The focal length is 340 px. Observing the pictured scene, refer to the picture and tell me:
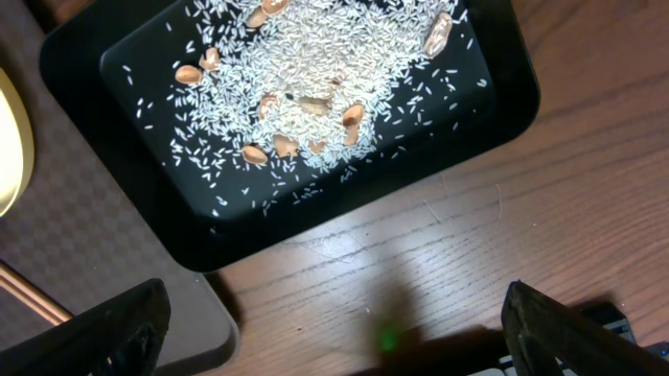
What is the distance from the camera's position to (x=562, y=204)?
256mm

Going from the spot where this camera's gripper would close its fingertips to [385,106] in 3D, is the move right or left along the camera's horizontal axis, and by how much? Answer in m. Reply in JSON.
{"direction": "right", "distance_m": 0.038}

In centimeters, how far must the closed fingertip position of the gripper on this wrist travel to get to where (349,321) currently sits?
23.5

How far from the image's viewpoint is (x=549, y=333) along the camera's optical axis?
7.2 centimetres

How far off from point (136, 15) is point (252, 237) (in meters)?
0.175

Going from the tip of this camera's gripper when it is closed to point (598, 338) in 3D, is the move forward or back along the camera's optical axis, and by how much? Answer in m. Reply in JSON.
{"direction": "back", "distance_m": 0.033}

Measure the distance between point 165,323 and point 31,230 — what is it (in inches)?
11.99

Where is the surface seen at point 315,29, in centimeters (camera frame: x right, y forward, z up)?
(-1.1, 22.5, 10.4)

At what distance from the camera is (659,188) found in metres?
0.246

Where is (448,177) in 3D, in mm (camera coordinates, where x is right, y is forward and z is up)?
(89, 256, 7)

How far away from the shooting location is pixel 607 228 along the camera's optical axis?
259mm

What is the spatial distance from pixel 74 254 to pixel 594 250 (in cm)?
44.7

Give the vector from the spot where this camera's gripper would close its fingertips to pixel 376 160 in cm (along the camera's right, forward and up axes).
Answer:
(3.4, 15.9, 5.4)

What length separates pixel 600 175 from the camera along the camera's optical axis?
24.6cm

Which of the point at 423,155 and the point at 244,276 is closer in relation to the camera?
the point at 423,155

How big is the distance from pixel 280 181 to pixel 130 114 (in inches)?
4.96

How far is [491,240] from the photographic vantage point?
0.891ft

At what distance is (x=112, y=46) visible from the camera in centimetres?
24.1

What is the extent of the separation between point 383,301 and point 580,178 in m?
0.183

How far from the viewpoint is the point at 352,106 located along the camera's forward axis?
0.238 metres

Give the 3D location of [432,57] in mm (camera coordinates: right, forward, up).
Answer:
(67, 225, 86)

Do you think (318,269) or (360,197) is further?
(318,269)

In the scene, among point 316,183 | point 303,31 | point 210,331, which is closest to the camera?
point 303,31

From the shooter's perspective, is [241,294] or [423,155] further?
[241,294]

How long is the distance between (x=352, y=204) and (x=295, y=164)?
0.056m

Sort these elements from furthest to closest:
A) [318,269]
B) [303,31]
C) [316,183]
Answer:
[318,269] → [316,183] → [303,31]

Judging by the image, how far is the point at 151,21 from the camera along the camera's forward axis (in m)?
0.234
